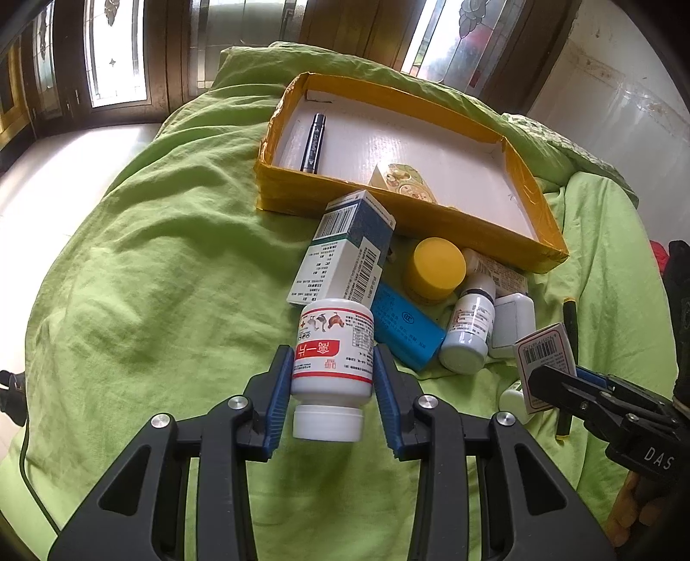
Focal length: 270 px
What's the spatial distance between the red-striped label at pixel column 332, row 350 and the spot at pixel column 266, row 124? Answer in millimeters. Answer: 240
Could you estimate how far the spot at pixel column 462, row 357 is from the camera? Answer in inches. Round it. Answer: 6
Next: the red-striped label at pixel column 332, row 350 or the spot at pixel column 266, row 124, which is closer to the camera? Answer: red-striped label at pixel column 332, row 350
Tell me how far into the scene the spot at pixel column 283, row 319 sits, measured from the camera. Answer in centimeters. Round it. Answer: 15
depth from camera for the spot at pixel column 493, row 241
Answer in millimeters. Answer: 192
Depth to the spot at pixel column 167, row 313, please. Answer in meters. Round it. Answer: 0.13
